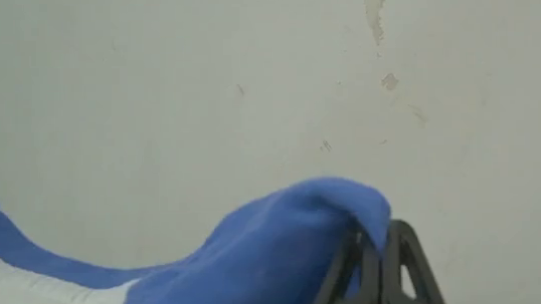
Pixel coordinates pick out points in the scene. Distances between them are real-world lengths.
[request] Estimate the distance that separates the point at (x=392, y=174) and the point at (x=45, y=23).
[reply] 55.4 cm.
[request] Camera distance of the point at (x=196, y=121)?
[reply] 64.2 cm.
[request] The point at (x=392, y=174) — depth?
[reply] 49.1 cm.
